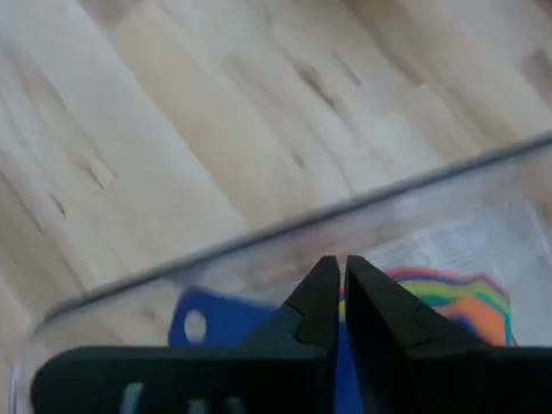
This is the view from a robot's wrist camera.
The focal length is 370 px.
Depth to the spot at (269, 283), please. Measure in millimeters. 209
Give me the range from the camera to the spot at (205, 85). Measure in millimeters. 233
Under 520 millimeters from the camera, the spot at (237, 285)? Yes.
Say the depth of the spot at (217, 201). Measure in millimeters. 220
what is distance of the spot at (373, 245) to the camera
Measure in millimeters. 205
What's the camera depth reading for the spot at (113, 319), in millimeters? 218
